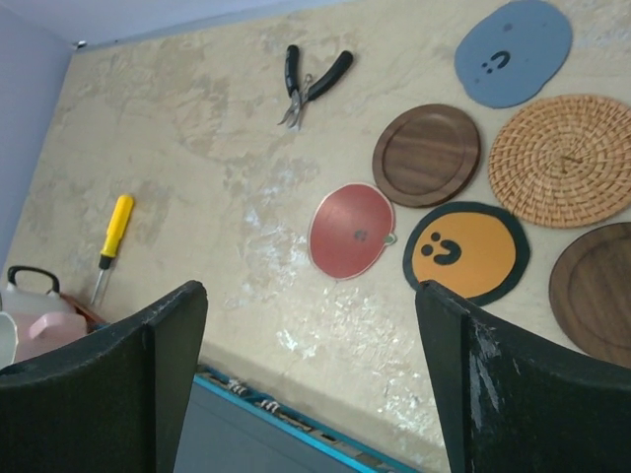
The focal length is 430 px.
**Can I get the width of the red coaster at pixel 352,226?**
Something like 8.7 cm.

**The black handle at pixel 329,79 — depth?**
That's 41.5 cm.

